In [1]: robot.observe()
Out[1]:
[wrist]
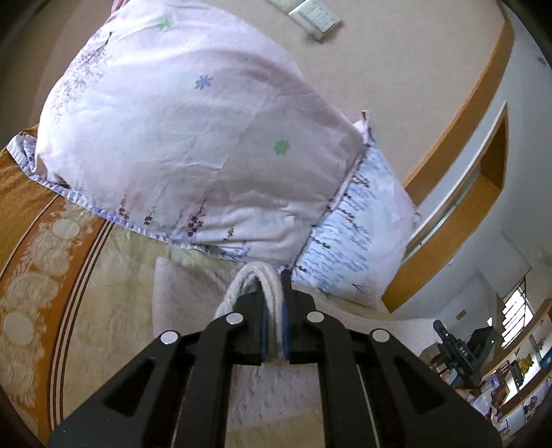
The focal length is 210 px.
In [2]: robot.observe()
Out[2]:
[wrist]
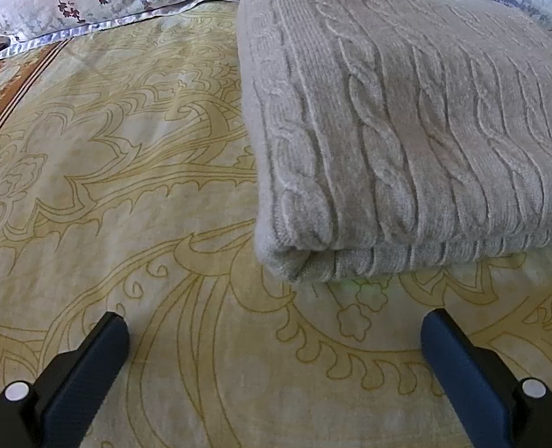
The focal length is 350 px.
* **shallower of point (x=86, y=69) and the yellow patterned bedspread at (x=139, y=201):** yellow patterned bedspread at (x=139, y=201)
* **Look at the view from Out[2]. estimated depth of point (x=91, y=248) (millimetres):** 129
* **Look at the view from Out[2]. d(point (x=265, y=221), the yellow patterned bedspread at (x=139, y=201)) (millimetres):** 74
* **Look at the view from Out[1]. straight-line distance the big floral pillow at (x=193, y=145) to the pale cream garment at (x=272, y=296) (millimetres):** 193
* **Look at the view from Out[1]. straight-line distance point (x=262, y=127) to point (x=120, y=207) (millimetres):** 208
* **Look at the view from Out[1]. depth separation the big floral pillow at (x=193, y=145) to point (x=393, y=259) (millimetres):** 315
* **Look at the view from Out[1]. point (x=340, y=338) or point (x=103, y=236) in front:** point (x=340, y=338)
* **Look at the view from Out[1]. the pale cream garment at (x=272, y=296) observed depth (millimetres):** 95
